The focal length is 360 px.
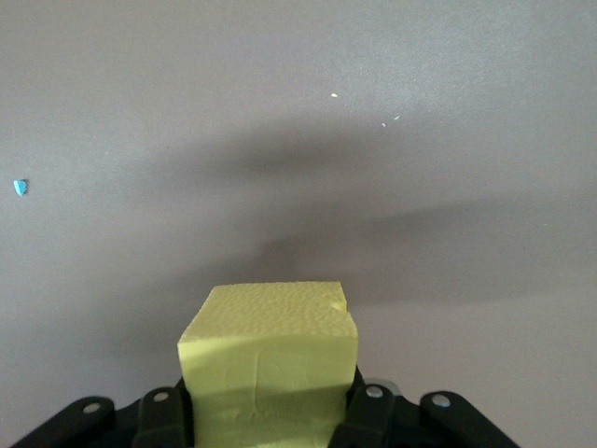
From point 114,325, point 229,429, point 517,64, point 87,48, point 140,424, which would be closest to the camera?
point 140,424

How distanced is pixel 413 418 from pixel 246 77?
20.6 cm

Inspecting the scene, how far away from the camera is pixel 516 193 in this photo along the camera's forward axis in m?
0.224

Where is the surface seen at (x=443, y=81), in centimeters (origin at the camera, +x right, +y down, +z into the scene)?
(8.5, -8.5, 21.2)

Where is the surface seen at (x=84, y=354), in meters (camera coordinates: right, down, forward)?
(-0.189, 0.113, 0.313)

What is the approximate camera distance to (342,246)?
0.823 feet

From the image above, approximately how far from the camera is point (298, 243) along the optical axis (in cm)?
25.5

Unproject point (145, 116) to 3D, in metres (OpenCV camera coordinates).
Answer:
(-0.106, -0.075, 0.245)

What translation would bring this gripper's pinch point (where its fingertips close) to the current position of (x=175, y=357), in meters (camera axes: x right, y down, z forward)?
(-0.093, 0.050, 0.135)

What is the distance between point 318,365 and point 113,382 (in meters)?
0.282

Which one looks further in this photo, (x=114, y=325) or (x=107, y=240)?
(x=114, y=325)

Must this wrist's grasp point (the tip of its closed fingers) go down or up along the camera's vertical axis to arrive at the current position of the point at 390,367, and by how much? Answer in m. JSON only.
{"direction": "down", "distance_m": 0.047}

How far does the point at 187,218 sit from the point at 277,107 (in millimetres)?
102

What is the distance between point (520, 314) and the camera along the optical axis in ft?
0.804

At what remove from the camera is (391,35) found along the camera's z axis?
0.687 feet

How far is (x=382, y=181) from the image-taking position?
234mm

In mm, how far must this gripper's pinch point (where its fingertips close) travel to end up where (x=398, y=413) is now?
70

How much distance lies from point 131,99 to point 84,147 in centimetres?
5.3

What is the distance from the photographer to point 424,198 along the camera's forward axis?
9.18 inches

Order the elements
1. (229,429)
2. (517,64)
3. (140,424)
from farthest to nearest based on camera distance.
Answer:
(517,64)
(229,429)
(140,424)

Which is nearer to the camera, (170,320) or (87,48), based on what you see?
(87,48)

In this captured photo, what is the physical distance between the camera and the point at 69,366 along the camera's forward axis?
0.320 m

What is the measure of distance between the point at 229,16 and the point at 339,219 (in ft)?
0.475

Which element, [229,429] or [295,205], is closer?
[229,429]

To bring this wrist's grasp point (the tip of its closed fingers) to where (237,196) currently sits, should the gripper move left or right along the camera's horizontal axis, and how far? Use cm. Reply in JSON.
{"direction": "left", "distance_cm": 3.3}

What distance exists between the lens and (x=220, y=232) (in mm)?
262

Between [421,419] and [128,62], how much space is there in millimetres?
258
